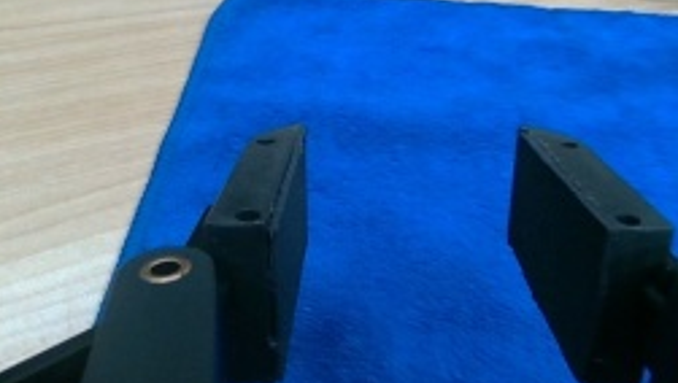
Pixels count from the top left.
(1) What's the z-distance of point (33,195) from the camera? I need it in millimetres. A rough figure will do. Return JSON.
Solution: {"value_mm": 190}
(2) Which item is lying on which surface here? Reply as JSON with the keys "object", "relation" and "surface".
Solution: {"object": "blue cloth", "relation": "on", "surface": "light wooden table"}
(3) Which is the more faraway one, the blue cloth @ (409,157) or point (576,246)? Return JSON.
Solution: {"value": "blue cloth @ (409,157)"}
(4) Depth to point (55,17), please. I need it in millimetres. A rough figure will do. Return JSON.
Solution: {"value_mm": 242}
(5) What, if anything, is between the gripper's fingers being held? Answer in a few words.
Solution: Nothing, the gripper is empty.
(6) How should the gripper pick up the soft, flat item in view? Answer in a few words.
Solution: Pinch an edge and lift gently.
